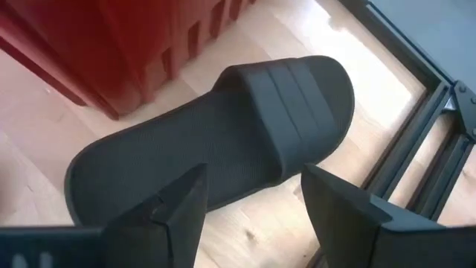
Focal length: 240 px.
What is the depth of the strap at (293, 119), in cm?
20.9
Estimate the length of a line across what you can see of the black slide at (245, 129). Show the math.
Actual size: about 27.2 cm
Edges: (76, 222), (347, 74)
Apparent size = sqrt((347 - 76)^2 + (222 - 74)^2) = 309 px
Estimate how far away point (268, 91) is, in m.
0.20
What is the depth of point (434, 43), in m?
0.34
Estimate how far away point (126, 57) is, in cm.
14.1
